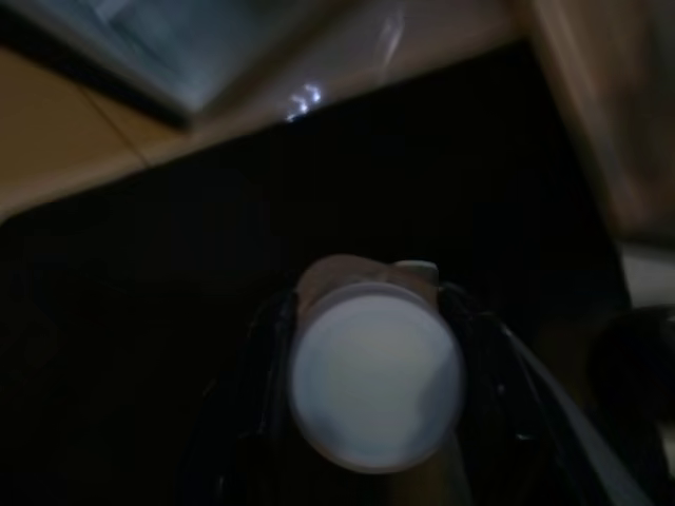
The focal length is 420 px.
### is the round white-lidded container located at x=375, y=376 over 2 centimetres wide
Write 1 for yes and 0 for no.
1

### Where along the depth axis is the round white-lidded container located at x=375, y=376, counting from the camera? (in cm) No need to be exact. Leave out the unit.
8

